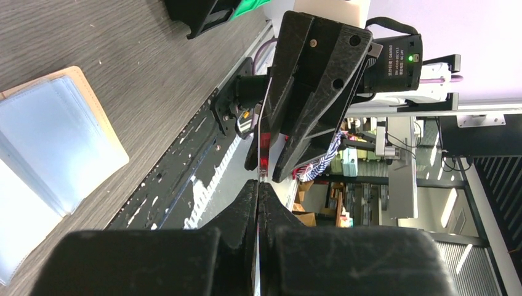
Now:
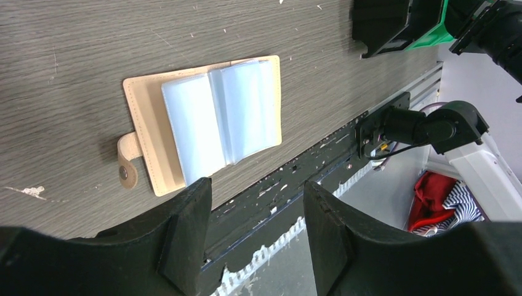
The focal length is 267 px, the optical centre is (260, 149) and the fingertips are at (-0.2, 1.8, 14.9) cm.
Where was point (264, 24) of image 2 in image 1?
[38, 30]
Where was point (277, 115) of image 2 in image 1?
[109, 133]
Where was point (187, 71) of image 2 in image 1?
out of view
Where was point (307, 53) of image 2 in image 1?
[121, 50]
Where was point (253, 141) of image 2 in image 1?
[84, 177]
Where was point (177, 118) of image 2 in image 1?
out of view
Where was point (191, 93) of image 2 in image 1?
out of view
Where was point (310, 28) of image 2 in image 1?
[111, 19]
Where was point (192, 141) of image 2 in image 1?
out of view
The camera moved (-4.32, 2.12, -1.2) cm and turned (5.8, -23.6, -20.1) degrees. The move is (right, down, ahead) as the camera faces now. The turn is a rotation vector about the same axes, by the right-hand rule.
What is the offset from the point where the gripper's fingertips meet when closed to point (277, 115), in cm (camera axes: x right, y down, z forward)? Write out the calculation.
Match in image 1: (109, 133)
Lens distortion: small
With the camera's turn undone = (109, 133) rotated by (-5.8, 23.6, 20.1) degrees = (239, 134)
Parallax in x = 239 − 277 = -38 px
Pixels from centre = 239 − 260 = -21 px
Depth = (focal length × move right − pixels from centre × move ahead) ÷ parallax = (267 × (-4.32) − (-21) × (-1.2)) ÷ (-38) = (-1153.44 − 25.2) ÷ (-38) = -1178.64 ÷ (-38) = 31.0 cm
Right of the camera = (x − centre x) × depth ÷ focal length = (277 − 260) × 31.0 ÷ 267 = 2.0 cm
Down from the camera = (y − centre y) × depth ÷ focal length = (115 − 149) × 31.0 ÷ 267 = -3.9 cm
Offset = (right, down, depth) − fingertips = (2.0, -3.9, 31.0) − (-0.2, 1.8, 14.9) = (2.2, -5.7, 16.1) cm
Between the fingers? no
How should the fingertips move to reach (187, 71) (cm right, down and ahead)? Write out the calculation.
Match in image 1: out of view, so can't triangulate
Depth ≈ 22.6 cm
Right of the camera = (x − centre x) × depth ÷ focal length = (187 − 260) × 22.6 ÷ 267 = -6.2 cm
Down from the camera = (y − centre y) × depth ÷ focal length = (71 − 149) × 22.6 ÷ 267 = -6.6 cm
Offset = (right, down, depth) − fingertips = (-6.2, -6.6, 22.6) − (-0.2, 1.8, 14.9) = (-6.0, -8.4, 7.7) cm
Between the fingers? no
